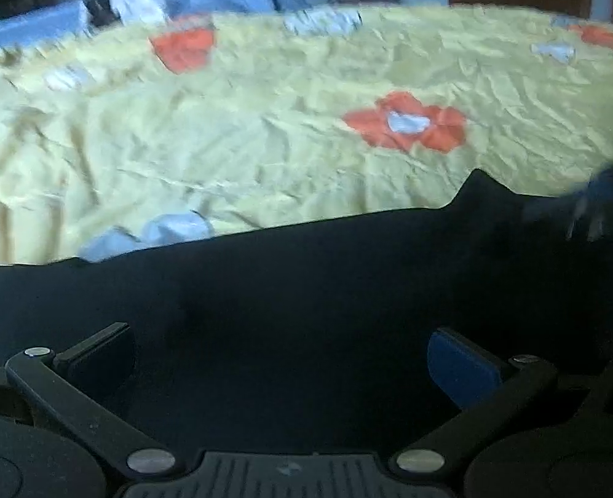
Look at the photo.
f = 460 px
Of the yellow flowered bedsheet near [232, 140] and the point at [279, 442], the one nearer the lens is the point at [279, 442].
The range from the camera to the point at [128, 142] is thirty-two centimetres.
Of the point at [273, 488] and the point at [503, 318], the more remote from the camera is the point at [503, 318].
The distance separating the point at [149, 281] and the yellow flowered bedsheet near [232, 140] is roughly fifteen centimetres.
Relative to the camera, the point at [478, 139] is deeper than the point at [35, 471] by twenty-four centimetres.
The distance from the point at [273, 488] to the point at [128, 142] is thirty-one centimetres.
The camera depth at the point at [149, 281] is nineteen centimetres.
The Euclidean distance from the point at [35, 471] to the point at [478, 139] measures thirty-one centimetres.
